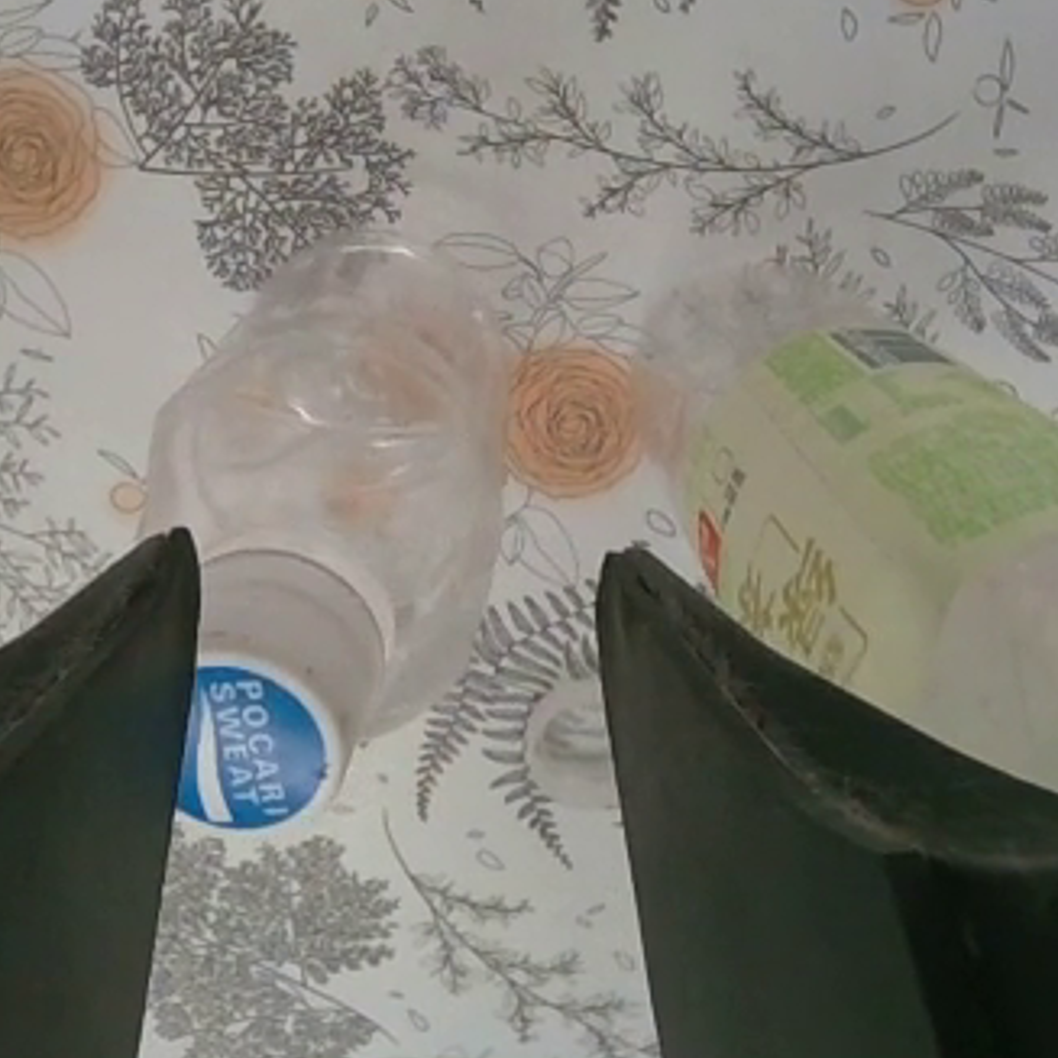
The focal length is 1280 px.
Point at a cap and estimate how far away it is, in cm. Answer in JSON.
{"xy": [286, 642], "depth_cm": 15.6}
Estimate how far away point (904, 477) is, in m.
0.170
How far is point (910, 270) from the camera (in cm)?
30.3
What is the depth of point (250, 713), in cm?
15.2
